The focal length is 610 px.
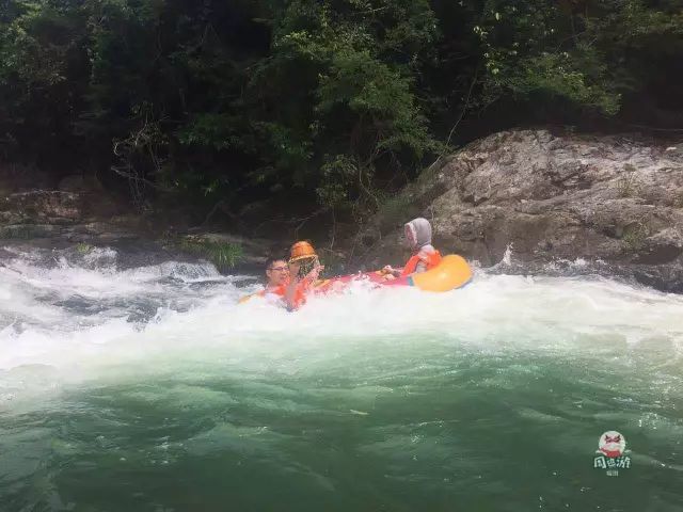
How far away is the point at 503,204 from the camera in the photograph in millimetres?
8664

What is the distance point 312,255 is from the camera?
23.0 ft

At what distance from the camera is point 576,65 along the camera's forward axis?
984 cm

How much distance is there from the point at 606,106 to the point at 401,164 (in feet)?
11.7

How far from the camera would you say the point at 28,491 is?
2.59 m

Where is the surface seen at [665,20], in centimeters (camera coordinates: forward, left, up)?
(930, -495, 360)

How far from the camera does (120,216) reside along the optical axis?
1465 centimetres

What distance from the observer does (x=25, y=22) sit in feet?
48.3

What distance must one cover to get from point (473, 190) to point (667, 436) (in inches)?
253

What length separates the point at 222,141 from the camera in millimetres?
12281

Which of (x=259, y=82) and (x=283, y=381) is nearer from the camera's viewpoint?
(x=283, y=381)

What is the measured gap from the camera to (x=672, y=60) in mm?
9930

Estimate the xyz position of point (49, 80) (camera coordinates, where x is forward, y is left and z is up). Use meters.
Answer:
(14.61, 7.00, 4.21)

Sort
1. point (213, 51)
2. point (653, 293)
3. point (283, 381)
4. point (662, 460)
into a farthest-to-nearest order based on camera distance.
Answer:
point (213, 51), point (653, 293), point (283, 381), point (662, 460)

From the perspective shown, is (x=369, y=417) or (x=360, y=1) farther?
(x=360, y=1)

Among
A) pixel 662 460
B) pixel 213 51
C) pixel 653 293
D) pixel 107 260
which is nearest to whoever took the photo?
pixel 662 460

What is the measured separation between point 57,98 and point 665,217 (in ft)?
48.1

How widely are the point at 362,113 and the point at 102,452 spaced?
8.18m

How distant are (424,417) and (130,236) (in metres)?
10.5

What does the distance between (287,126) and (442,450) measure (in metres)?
9.10

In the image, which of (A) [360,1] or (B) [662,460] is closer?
(B) [662,460]

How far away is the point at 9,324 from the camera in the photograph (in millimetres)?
5887

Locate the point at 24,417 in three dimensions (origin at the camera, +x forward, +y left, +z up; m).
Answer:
(3.44, 1.79, -0.91)
